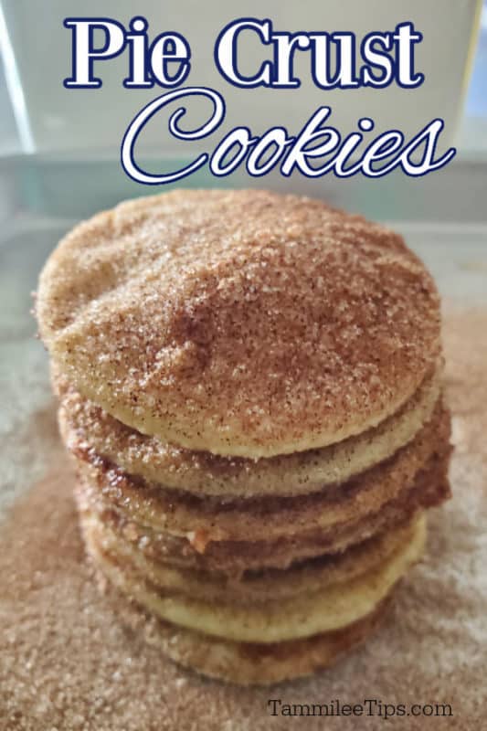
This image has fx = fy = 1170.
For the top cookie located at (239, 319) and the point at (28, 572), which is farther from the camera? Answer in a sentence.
The point at (28, 572) is deeper.
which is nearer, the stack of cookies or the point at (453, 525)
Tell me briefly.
Going with the stack of cookies.
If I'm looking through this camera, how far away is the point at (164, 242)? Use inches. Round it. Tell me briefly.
Depth: 8 in.
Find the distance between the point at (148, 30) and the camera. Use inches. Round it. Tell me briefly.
Maybe 8 in.
